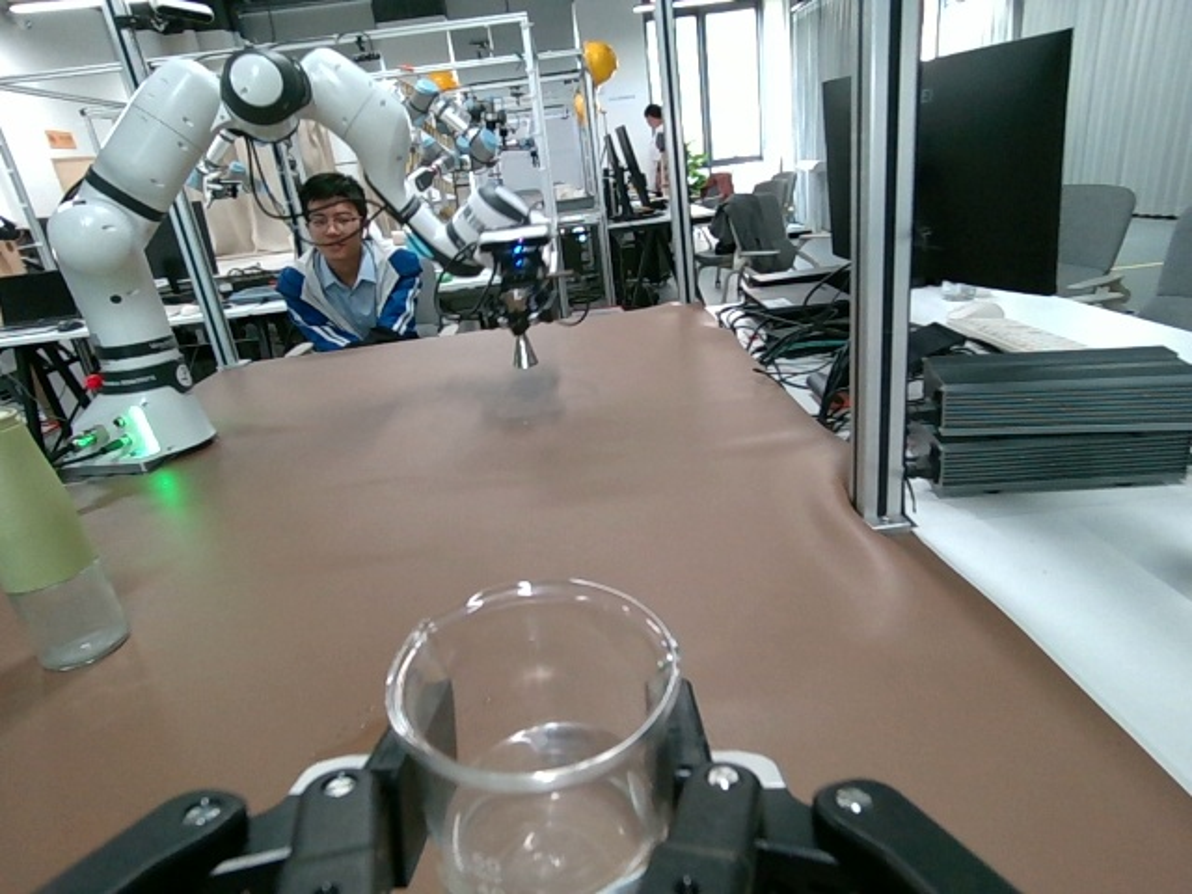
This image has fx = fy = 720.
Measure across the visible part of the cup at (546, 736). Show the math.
Physical span ~ 4.7 cm
Endpoints: (399, 736), (663, 736)
Span in pixels = 663 - 399 = 264 px
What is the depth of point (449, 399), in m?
1.284
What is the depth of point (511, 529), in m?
0.793
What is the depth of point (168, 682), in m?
0.607
